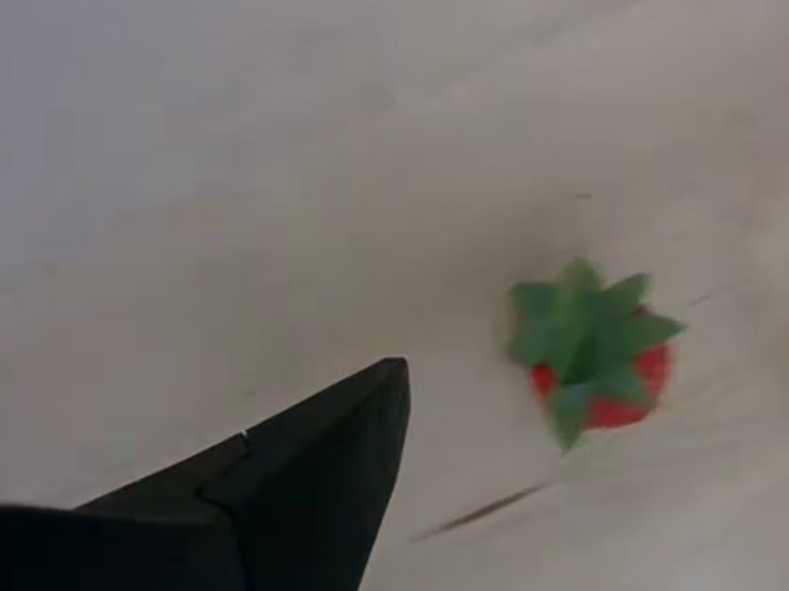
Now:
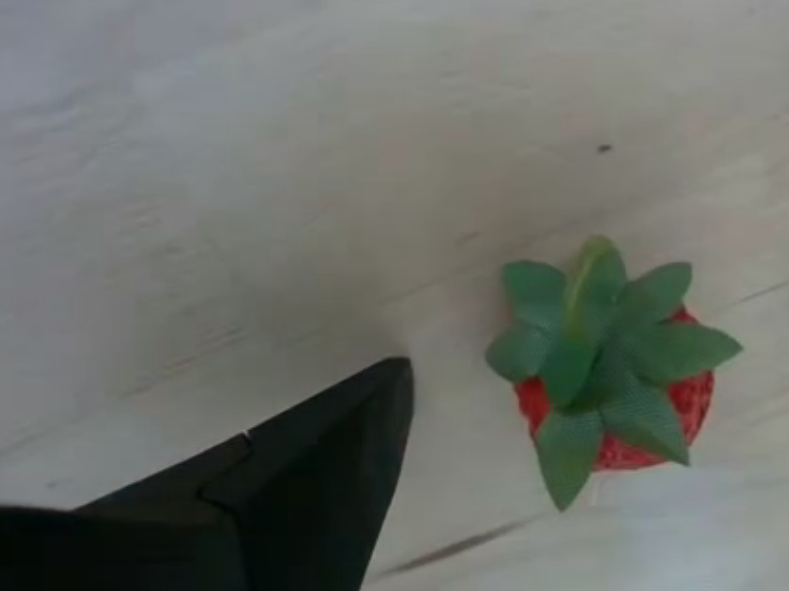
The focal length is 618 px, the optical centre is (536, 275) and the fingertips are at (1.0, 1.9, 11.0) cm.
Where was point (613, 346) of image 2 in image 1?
[594, 336]
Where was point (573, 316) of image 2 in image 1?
[564, 317]
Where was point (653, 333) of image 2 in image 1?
[621, 324]
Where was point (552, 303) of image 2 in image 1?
[549, 310]
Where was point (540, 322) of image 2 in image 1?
[542, 324]
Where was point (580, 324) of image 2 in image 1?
[570, 322]
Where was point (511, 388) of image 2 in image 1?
[525, 373]
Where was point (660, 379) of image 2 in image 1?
[628, 355]
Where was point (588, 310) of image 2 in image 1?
[575, 313]
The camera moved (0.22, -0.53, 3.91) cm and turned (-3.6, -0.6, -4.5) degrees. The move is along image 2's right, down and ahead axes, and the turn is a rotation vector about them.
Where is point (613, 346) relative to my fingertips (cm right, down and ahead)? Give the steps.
Match in image 1: (594, 336)
Lens distortion: small
With the camera's turn undone = (594, 336) rotated by (3.6, 0.6, 4.5) degrees = (597, 302)
Shift in y = 302 - 346 = -44 px
Pixels from centre = 302 - 275 = 27 px
Depth = (focal length × move down - pixels from centre × move ahead) / shift = (618 × (-0.53) - 27 × 3.91) / (-44) = (-327.54 - 105.57) / (-44) = -433.11 / (-44) = 9.8 cm
Right of the camera = (x - centre x) × depth / focal length = (613 - 536) × 9.8 / 618 = 1.2 cm
Down from the camera = (y - centre y) × depth / focal length = (346 - 275) × 9.8 / 618 = 1.1 cm
From the fingertips = (right, down, depth) - fingertips = (1.2, 1.1, 9.8) - (1.0, 1.9, 11.0) = (0.2, -0.8, -1.2) cm
Between the fingers? maybe
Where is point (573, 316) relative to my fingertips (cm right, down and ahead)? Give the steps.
Match in image 1: (564, 317)
Lens distortion: small
With the camera's turn undone = (564, 317) rotated by (3.6, 0.6, 4.5) degrees = (569, 280)
Shift in y = 280 - 316 = -36 px
Pixels from centre = 280 - 275 = 5 px
Depth = (focal length × move down - pixels from centre × move ahead) / shift = (618 × (-0.53) - 5 × 3.91) / (-36) = (-327.54 - 19.55) / (-36) = -347.09 / (-36) = 9.6 cm
Right of the camera = (x - centre x) × depth / focal length = (573 - 536) × 9.6 / 618 = 0.6 cm
Down from the camera = (y - centre y) × depth / focal length = (316 - 275) × 9.6 / 618 = 0.6 cm
From the fingertips = (right, down, depth) - fingertips = (0.6, 0.6, 9.6) - (1.0, 1.9, 11.0) = (-0.4, -1.3, -1.4) cm
Between the fingers? maybe
